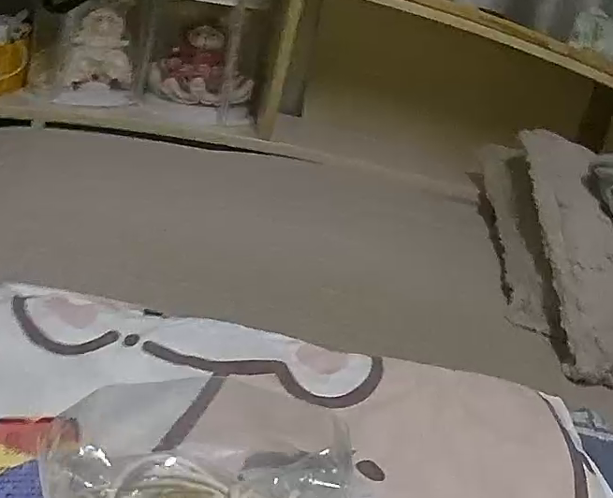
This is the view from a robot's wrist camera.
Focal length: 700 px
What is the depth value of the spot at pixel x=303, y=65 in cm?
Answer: I'd say 127.2 centimetres.
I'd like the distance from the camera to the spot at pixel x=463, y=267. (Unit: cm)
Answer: It's roughly 90.0 centimetres from the lens.
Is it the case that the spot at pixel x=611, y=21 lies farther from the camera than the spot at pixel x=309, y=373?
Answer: Yep.
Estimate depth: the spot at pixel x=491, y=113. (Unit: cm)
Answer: That's 131.7 centimetres.
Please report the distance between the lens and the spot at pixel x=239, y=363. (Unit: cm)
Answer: Depth: 52.5 centimetres.
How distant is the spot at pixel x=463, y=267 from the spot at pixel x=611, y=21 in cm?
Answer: Somewhere around 63.3 centimetres.
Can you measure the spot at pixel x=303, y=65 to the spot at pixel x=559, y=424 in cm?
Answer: approx 88.4 centimetres
